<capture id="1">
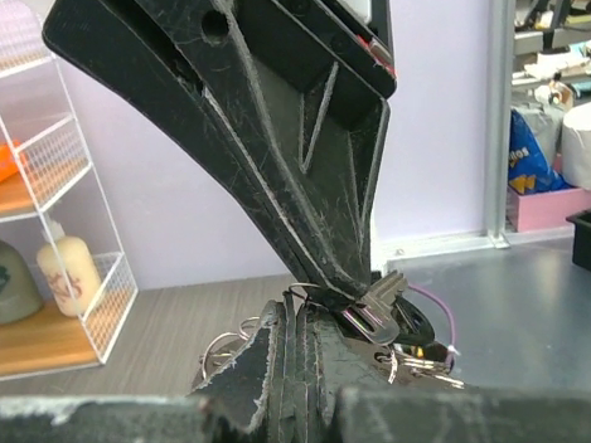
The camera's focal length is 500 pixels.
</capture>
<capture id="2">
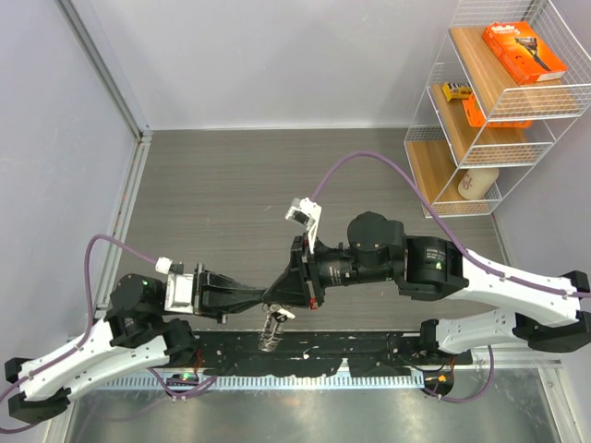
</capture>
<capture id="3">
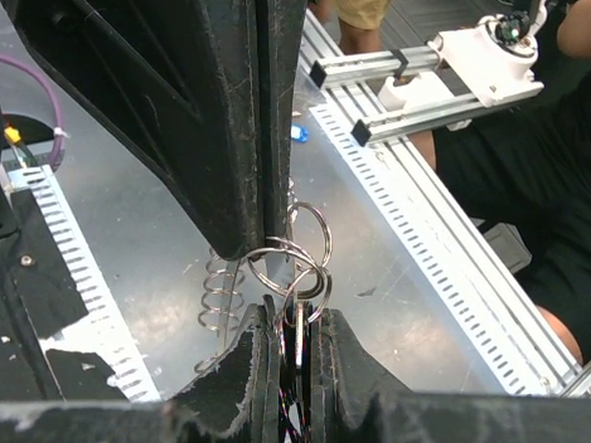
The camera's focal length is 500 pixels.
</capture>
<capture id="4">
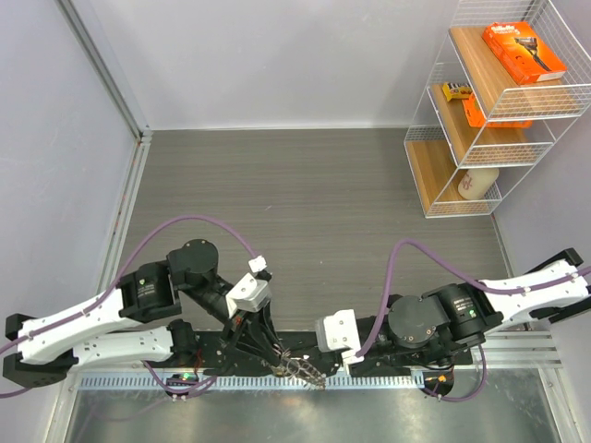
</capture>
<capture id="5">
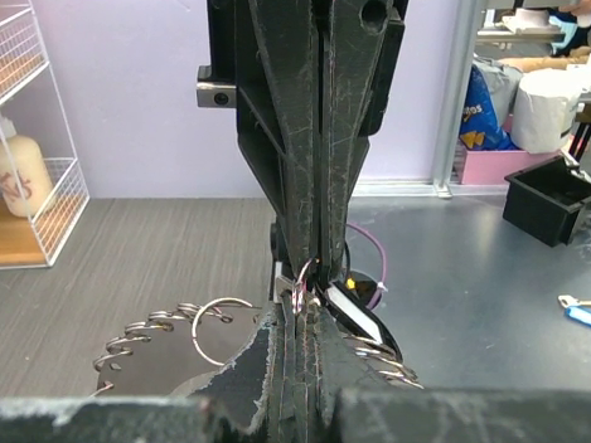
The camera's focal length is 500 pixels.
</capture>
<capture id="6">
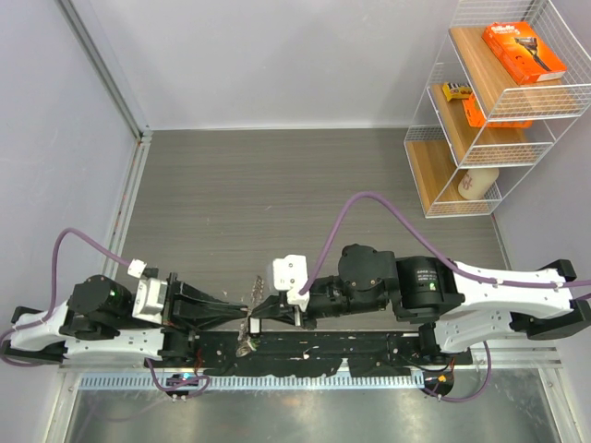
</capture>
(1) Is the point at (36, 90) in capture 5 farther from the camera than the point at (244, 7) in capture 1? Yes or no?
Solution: Yes.
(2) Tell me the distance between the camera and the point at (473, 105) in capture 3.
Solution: 776 mm.
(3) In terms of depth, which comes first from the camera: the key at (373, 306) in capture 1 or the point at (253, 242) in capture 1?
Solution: The key at (373, 306) in capture 1.
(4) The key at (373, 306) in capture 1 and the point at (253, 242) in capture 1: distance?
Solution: 737 mm.
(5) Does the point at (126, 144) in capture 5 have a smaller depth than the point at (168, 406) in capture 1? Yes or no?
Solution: No.
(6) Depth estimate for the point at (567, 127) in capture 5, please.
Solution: 848 mm.
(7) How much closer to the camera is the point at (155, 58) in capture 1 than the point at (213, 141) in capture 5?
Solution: 721 mm.
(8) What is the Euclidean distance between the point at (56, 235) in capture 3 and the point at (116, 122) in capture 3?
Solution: 387 mm.
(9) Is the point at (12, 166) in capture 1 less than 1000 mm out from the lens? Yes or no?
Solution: Yes.
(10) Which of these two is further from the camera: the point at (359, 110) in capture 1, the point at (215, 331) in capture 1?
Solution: The point at (215, 331) in capture 1.
